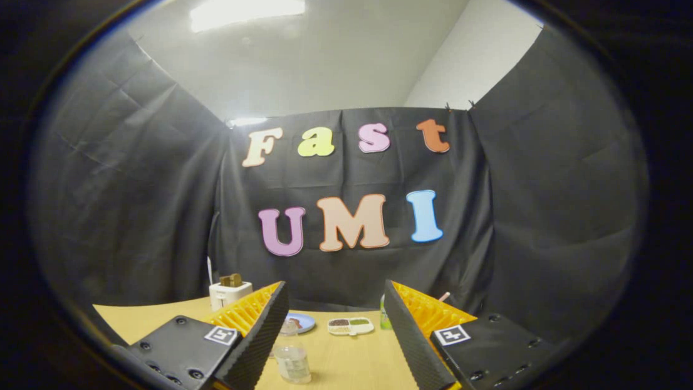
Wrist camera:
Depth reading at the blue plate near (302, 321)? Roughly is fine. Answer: about 598 millimetres
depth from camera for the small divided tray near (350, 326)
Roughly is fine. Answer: about 571 millimetres
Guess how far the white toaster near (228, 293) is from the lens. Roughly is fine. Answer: about 549 millimetres
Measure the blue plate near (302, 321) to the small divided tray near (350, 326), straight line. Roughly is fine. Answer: about 178 millimetres
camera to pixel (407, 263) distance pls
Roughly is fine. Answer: about 905 millimetres
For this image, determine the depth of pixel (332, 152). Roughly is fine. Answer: about 1275 millimetres
